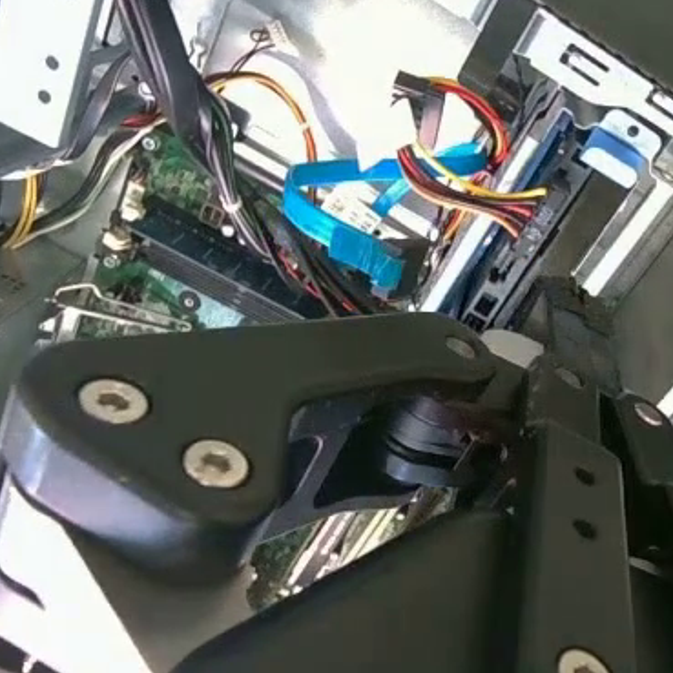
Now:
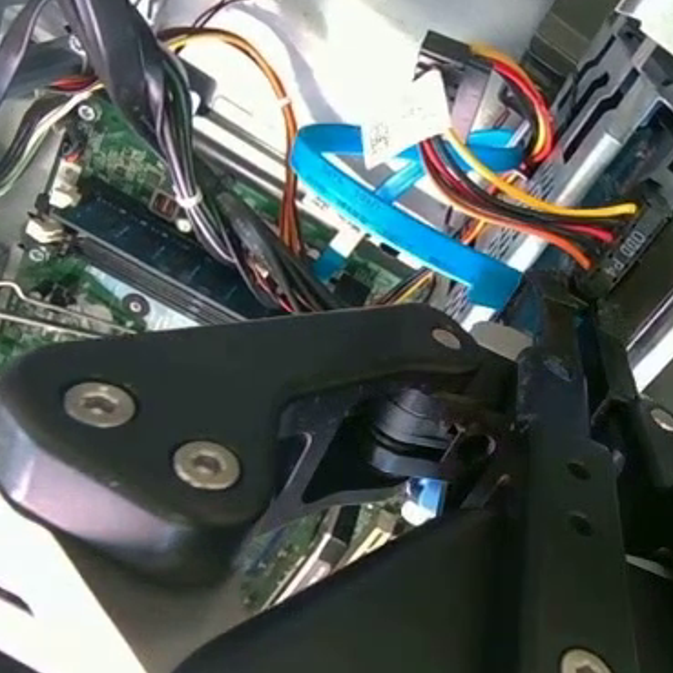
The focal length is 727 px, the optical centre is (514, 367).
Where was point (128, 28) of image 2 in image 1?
[187, 76]
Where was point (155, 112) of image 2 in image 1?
[206, 139]
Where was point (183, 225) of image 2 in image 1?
[227, 230]
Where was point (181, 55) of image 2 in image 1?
[222, 94]
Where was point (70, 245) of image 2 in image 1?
[136, 251]
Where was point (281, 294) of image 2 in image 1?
[308, 282]
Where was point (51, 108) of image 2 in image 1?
[121, 142]
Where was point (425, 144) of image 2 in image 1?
[401, 154]
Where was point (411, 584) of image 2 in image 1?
on the gripper
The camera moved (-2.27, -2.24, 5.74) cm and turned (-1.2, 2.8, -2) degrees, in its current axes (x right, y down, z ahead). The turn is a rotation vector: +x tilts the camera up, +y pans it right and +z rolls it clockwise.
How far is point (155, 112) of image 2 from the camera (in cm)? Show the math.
Match in image 1: (206, 139)
Lens distortion: small
Corrected for the turn = (206, 139) rotated by (1.2, -2.8, 2) degrees = (170, 105)
Disparity in x = 170 - 155 = 15 px
Pixels from centre = 170 - 514 = -344 px
Depth = (focal length * move right - pixels from centre * move ahead) / disparity = (727 * (-2.27) - (-344) * 5.74) / 15 = (-1650.29 - (-1974.56)) / 15 = 324.27 / 15 = 21.6 cm
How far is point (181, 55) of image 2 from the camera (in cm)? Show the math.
Match in image 1: (222, 94)
Lens distortion: small
Corrected for the turn = (222, 94) rotated by (1.2, -2.8, 2) degrees = (188, 60)
Disparity in x = 188 - 181 = 7 px, too small to triangulate
Depth by eye ~ 27.7 cm
